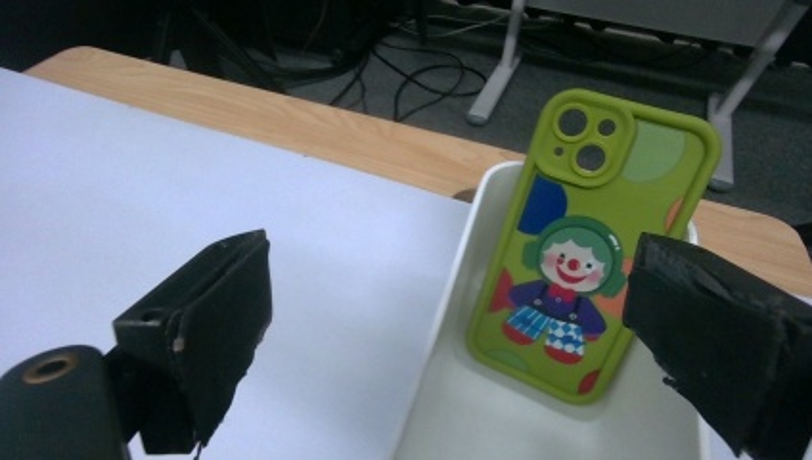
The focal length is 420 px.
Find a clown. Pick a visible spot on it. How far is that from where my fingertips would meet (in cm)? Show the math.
Where the fingertips would meet: at (438, 253), depth ≈ 11.2 cm
Clown: at (573, 253), depth ≈ 20.4 cm
Forward = object depth − fingertip depth = 20.4 − 11.2 = 9.2 cm
Right of the fingertips ≈ 7.4 cm
Down from the fingertips ≈ 0.6 cm
Total distance = √(forward² + right² + down²) = √(9.2² + 7.4² + 0.6²) = 11.8 cm
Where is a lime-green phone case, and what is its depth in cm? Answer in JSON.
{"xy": [621, 161], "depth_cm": 18.8}
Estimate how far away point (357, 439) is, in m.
0.215
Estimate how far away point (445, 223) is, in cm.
31.0
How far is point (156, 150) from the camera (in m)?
0.364
